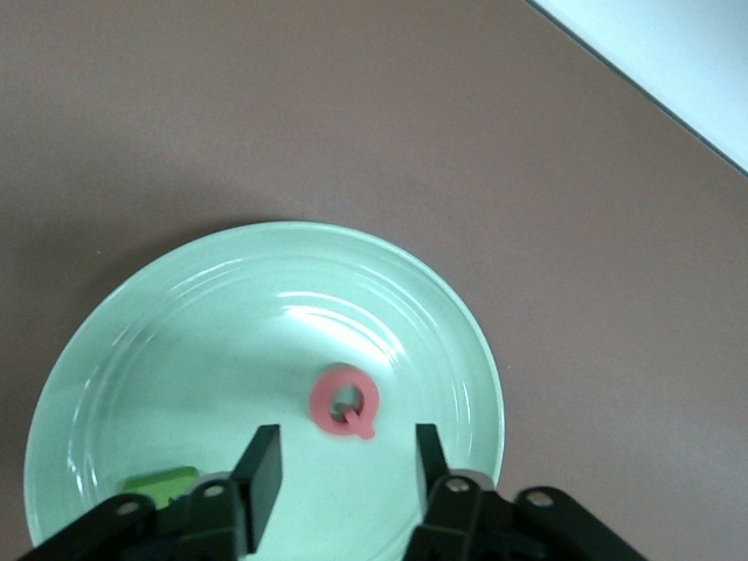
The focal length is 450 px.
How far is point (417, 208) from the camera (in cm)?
22.3
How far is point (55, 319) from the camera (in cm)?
18.0
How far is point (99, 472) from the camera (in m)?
0.180
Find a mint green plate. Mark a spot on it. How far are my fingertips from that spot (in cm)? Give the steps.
Where the fingertips would meet: at (347, 447), depth ≈ 16.4 cm
Mint green plate: at (212, 347), depth ≈ 19.3 cm
Ahead = object depth − fingertip depth = 19.3 − 16.4 = 2.9 cm
Right of the fingertips ≈ -6.0 cm
Down from the fingertips ≈ -3.2 cm
Distance = √(ahead² + right² + down²) = √(2.9² + (-6.0)² + (-3.2)²) = 7.4 cm
